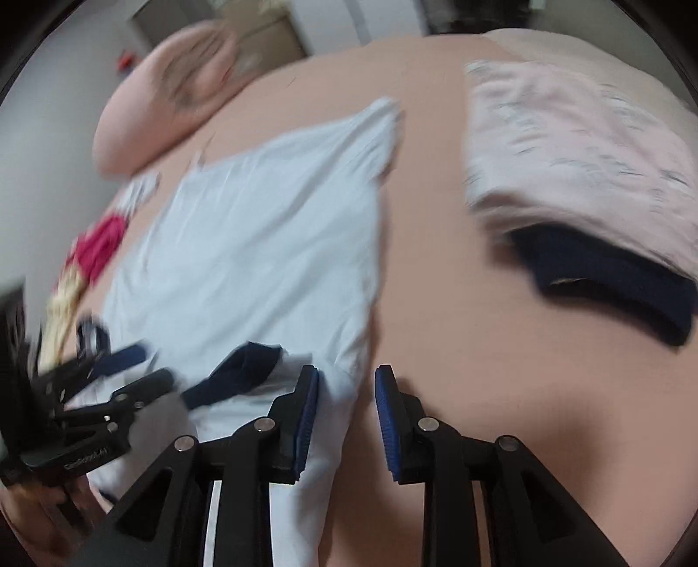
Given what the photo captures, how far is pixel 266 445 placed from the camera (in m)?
0.069

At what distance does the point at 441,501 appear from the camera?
4.7 centimetres

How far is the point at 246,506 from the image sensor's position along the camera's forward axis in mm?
43

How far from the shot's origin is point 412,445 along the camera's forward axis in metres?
0.073

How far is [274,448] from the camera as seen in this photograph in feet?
0.228
